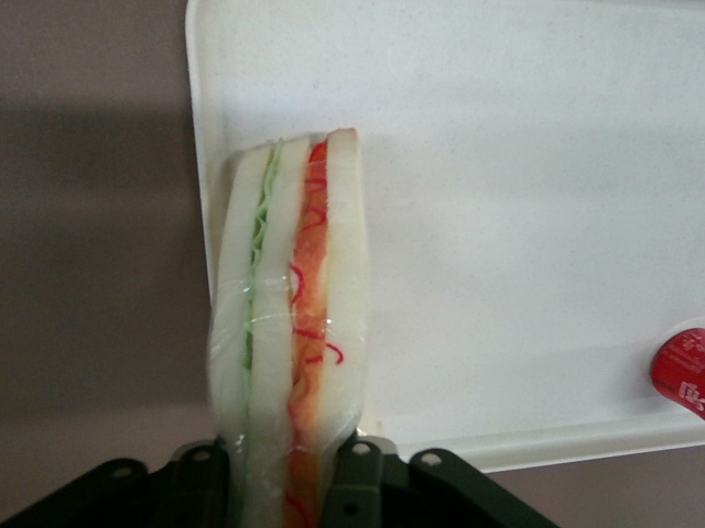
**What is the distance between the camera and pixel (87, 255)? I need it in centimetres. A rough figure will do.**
That's 19 cm.

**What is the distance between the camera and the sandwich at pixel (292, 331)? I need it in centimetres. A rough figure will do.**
That's 12 cm.

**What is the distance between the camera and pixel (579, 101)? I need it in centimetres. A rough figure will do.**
That's 19 cm.

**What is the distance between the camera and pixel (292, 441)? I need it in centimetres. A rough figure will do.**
That's 11 cm.

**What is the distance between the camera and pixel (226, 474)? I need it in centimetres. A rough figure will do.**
That's 10 cm.

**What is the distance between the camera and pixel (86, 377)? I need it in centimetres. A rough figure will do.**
That's 21 cm.

